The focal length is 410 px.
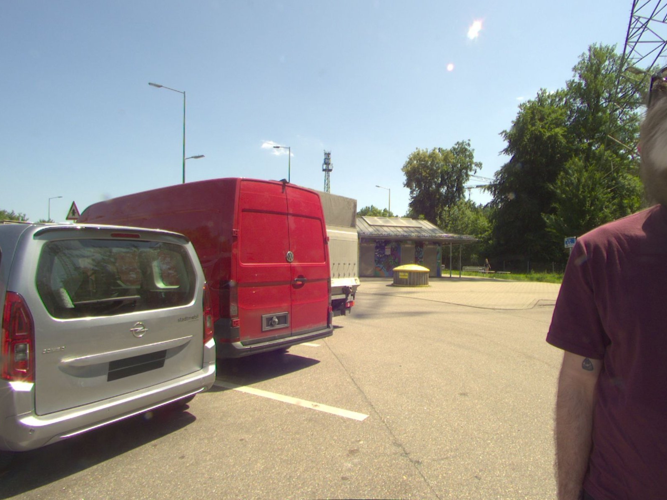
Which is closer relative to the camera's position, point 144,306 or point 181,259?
point 144,306

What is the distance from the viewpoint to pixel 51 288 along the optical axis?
301 cm

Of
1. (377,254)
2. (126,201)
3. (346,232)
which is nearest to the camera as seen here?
(126,201)

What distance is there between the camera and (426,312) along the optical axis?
11908 millimetres

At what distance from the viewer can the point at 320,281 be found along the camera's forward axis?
606 centimetres

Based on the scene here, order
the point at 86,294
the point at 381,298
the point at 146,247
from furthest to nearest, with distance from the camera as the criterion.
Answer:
the point at 381,298, the point at 146,247, the point at 86,294

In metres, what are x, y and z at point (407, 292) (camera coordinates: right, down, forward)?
(3.35, 1.86, 18.27)

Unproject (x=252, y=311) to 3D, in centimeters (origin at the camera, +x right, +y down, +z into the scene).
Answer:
(-99, 73, 507)

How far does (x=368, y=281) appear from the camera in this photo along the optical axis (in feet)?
78.6

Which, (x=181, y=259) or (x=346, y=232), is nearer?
(x=181, y=259)

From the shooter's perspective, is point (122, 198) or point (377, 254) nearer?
point (122, 198)

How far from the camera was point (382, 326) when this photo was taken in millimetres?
9492

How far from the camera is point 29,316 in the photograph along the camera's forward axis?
2795 millimetres

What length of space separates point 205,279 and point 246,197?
136 cm

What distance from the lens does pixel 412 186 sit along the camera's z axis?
64.2 m

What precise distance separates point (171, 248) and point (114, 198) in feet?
13.9

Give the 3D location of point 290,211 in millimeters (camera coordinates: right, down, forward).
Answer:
(-576, -501, 5649)

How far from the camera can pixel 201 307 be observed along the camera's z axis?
3.95m

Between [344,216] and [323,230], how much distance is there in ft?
9.86

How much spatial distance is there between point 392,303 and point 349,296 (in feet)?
18.9

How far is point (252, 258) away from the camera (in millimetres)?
5119

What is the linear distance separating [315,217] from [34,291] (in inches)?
146

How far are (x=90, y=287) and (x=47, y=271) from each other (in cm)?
28
